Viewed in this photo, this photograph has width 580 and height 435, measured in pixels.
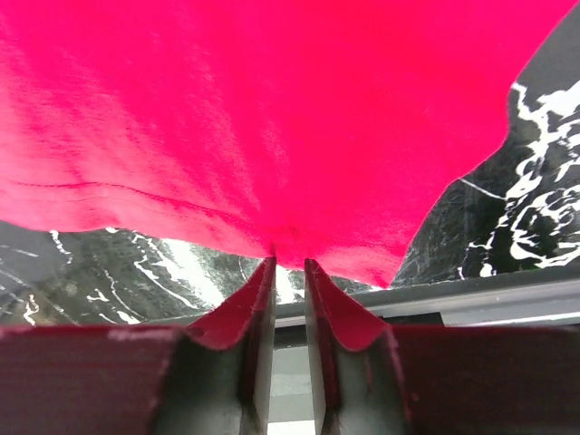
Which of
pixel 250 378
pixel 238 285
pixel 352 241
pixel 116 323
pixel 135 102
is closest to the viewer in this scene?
pixel 250 378

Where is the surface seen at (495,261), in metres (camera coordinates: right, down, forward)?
(0.092, 0.018, 0.161)

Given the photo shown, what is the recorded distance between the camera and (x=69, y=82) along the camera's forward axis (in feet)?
0.345

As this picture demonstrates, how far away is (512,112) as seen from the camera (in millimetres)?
112

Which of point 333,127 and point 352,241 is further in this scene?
point 352,241

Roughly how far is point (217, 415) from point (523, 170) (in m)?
0.129

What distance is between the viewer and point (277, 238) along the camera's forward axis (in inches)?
5.87

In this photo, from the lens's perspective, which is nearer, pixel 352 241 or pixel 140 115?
pixel 140 115

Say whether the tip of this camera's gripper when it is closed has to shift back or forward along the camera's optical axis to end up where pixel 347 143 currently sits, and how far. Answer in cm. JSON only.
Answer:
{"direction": "back", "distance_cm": 3.0}

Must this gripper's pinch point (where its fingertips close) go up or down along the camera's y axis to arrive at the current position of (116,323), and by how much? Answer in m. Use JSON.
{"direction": "down", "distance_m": 0.039}

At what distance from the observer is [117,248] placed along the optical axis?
159 millimetres

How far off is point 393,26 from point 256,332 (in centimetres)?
8.5

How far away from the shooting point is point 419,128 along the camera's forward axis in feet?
0.370

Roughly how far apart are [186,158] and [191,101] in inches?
0.87

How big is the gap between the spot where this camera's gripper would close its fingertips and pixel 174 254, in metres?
0.054

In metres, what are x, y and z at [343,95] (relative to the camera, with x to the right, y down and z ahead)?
(0.015, -0.038, 0.107)

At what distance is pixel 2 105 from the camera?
10.7 centimetres

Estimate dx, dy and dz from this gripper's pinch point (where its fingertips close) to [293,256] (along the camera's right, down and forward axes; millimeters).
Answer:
(2, -4, 7)

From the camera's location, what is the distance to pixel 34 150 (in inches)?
4.63

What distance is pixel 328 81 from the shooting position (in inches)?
4.09

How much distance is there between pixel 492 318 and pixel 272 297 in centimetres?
15.1

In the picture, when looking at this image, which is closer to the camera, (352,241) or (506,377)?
(506,377)

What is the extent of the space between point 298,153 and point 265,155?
12mm

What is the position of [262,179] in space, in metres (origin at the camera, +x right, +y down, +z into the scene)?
(-0.011, -0.015, 0.130)

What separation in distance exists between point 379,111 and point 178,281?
123 millimetres

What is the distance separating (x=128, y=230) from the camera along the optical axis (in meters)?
0.152

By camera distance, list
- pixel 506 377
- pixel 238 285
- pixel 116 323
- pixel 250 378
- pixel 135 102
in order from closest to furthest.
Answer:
pixel 506 377
pixel 250 378
pixel 135 102
pixel 238 285
pixel 116 323
